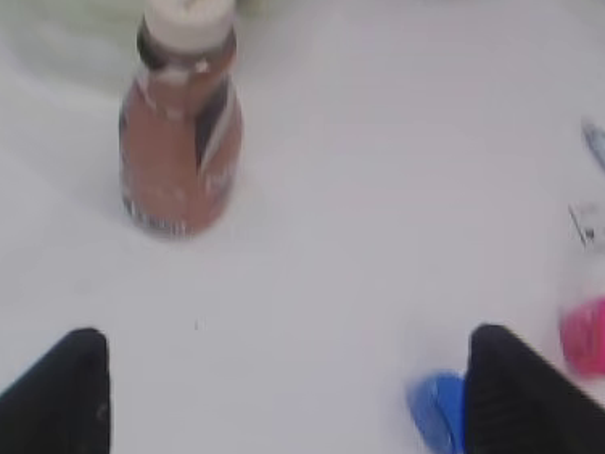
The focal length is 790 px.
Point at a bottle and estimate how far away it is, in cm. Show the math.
Position in the image: (181, 124)
Edge pixels: (126, 98), (235, 98)
Span in the image = 235 - 126 = 109 px
Real span: about 4.5 cm
Depth = focal length * real span / span in the image = 790 * 4.5 / 109 = 32.6 cm
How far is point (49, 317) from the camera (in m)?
0.382
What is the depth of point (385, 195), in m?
0.438
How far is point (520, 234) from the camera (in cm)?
43.7
